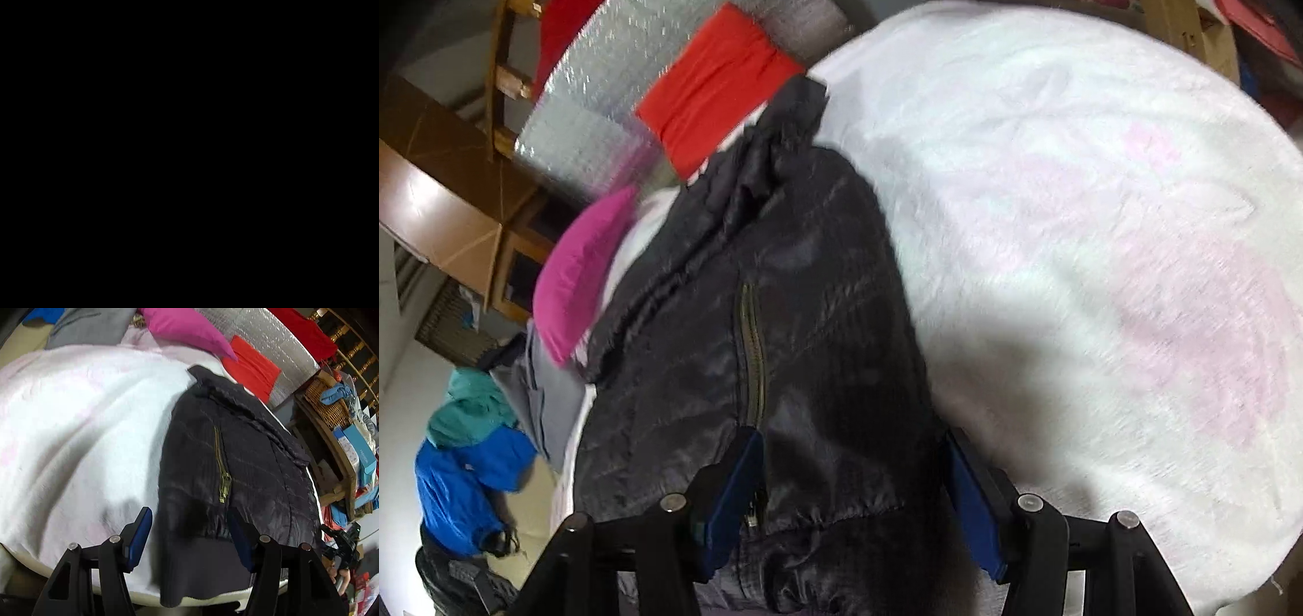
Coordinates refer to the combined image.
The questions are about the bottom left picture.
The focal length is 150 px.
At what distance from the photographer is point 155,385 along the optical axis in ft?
0.829

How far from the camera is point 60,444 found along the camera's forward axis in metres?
0.110

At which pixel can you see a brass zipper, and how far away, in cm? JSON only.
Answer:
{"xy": [222, 474], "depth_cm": 17.1}

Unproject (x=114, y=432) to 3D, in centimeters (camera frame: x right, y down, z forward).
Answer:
(-8.5, -3.4, 15.3)

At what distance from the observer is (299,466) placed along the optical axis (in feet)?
1.303

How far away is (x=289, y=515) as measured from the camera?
0.688 ft

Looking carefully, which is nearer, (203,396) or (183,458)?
(183,458)

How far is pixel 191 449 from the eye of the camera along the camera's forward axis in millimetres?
173

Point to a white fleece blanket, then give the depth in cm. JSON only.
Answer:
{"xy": [78, 430], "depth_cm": 12.8}

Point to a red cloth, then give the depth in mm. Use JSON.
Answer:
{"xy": [252, 369], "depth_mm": 733}

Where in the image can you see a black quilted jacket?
(237,462)

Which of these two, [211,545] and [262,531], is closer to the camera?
[211,545]

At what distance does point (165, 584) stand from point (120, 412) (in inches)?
7.68

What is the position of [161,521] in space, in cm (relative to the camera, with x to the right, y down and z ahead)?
(-2.5, 5.3, 12.7)

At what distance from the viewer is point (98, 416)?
0.151 m

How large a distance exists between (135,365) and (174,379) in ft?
0.321

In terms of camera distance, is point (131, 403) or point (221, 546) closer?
point (221, 546)

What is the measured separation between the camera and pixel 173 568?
10.0cm

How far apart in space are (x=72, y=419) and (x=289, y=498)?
374 millimetres

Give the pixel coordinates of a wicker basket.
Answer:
(327,408)

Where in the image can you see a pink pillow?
[186, 327]

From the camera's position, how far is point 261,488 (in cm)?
19.3
